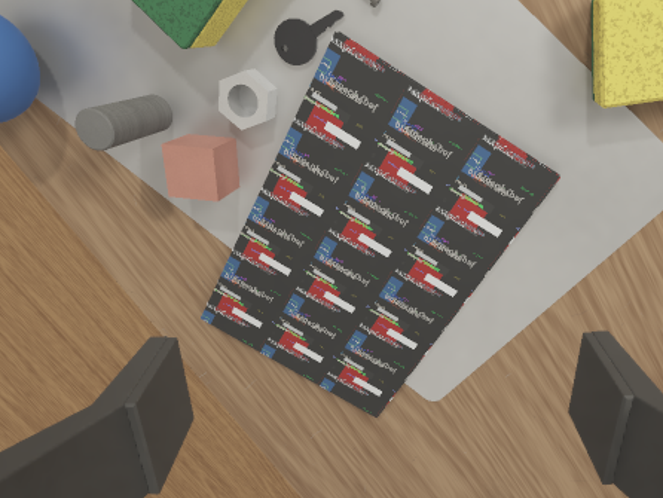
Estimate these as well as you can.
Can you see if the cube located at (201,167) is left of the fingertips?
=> yes
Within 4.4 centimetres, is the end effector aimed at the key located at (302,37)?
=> no
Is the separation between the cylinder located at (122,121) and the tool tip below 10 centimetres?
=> no
